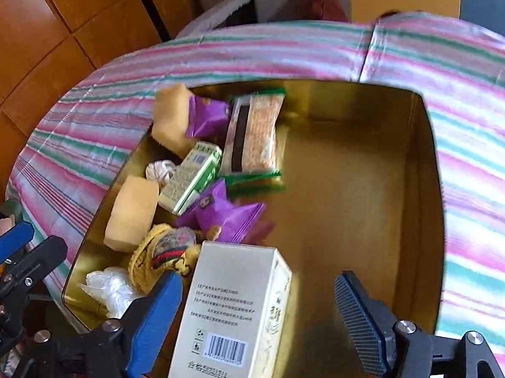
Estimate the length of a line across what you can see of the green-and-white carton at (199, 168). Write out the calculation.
Actual size ≈ 7.4 cm
Opposite edges: (165, 210), (218, 146)
Apparent size = √((218 − 165)² + (210 − 146)²) = 83 px
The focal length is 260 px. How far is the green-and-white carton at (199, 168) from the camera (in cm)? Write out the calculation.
Depth = focal length × actual size ÷ apparent size = 260 × 7.4 ÷ 83 = 23.2 cm
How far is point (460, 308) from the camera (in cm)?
14.4
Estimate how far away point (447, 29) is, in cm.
27.9
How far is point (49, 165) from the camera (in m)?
0.419
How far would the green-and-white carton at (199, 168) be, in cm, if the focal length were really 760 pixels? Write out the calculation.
Depth = focal length × actual size ÷ apparent size = 760 × 7.4 ÷ 83 = 67.8 cm
